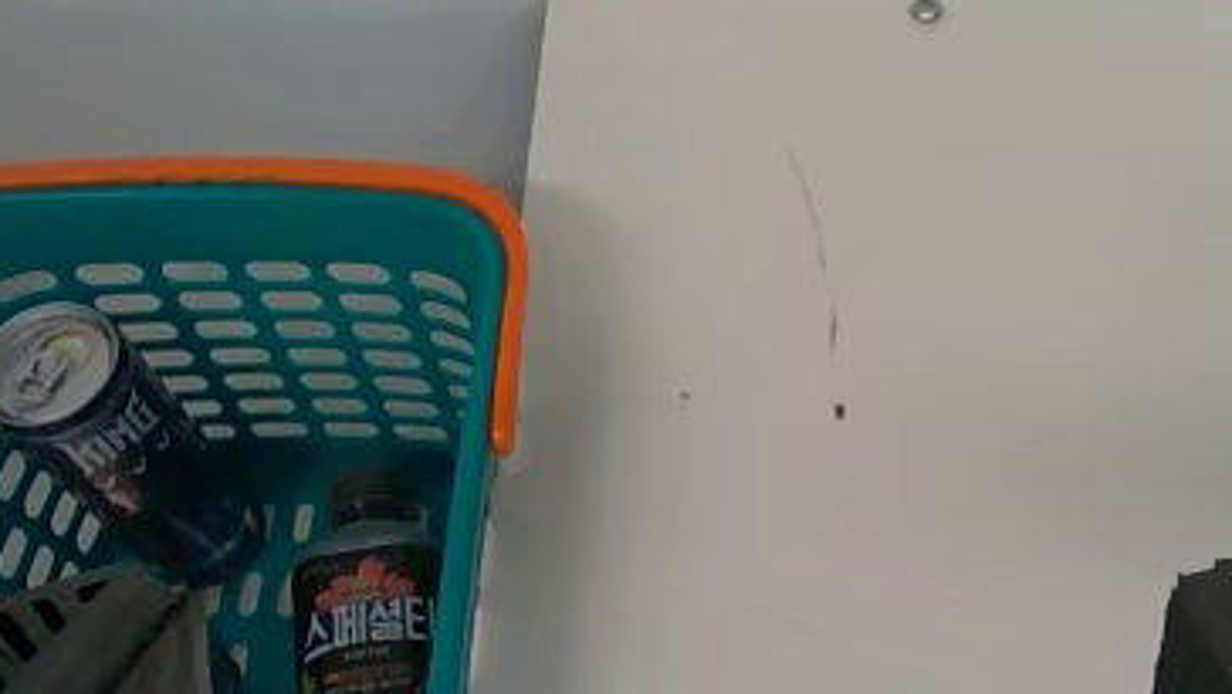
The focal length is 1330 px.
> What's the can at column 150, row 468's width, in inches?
Looks like 2 inches.
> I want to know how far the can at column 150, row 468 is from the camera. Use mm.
526 millimeters from the camera.
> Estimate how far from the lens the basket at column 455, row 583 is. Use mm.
401 millimeters.
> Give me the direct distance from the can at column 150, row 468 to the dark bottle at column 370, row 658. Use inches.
Just about 5 inches.
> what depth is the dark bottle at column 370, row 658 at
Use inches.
21 inches, roughly.
